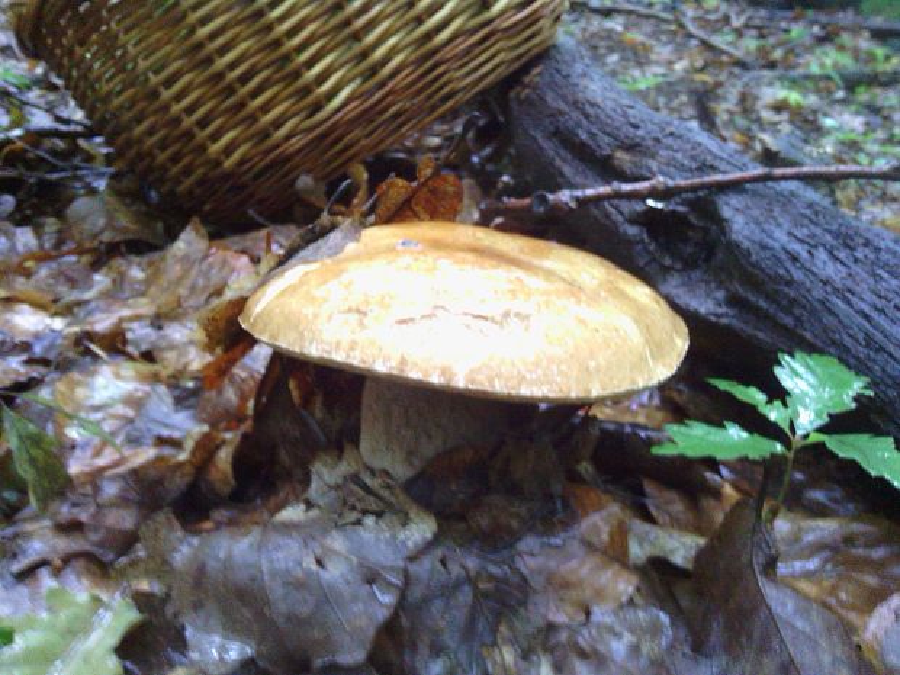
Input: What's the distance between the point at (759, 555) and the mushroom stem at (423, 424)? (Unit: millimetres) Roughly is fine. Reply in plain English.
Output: A string stretched from the point at (759, 555) to the mushroom stem at (423, 424) would measure 121 millimetres.
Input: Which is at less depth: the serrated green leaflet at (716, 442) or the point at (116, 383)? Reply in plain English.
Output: Between the serrated green leaflet at (716, 442) and the point at (116, 383), the one more in the foreground is the serrated green leaflet at (716, 442).
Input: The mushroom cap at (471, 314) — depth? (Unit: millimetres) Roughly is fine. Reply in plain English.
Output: The depth at the mushroom cap at (471, 314) is 277 millimetres.
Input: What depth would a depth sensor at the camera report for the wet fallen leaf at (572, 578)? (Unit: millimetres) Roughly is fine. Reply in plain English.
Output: The z-distance from the camera to the wet fallen leaf at (572, 578) is 307 millimetres.
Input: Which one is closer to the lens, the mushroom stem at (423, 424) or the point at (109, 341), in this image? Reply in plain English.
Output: Between the mushroom stem at (423, 424) and the point at (109, 341), the one closer to the camera is the mushroom stem at (423, 424).
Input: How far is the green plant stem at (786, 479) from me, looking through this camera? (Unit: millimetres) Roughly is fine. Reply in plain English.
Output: Relative to the camera, the green plant stem at (786, 479) sits at a depth of 309 millimetres.
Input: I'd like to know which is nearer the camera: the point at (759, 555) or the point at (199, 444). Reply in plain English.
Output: Comparing the point at (759, 555) and the point at (199, 444), the smaller distance from the camera belongs to the point at (759, 555).
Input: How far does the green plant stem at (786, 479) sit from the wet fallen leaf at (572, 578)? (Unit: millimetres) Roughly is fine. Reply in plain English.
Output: The wet fallen leaf at (572, 578) and the green plant stem at (786, 479) sit about 77 millimetres from each other.
